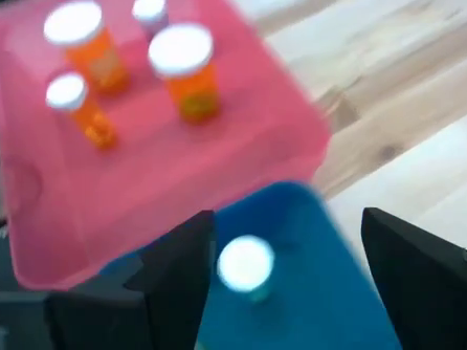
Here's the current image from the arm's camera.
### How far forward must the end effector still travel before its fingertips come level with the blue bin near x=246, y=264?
about 4.4 cm

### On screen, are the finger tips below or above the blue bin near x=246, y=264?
above

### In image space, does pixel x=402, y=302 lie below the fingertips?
yes

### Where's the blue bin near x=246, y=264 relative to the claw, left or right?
left

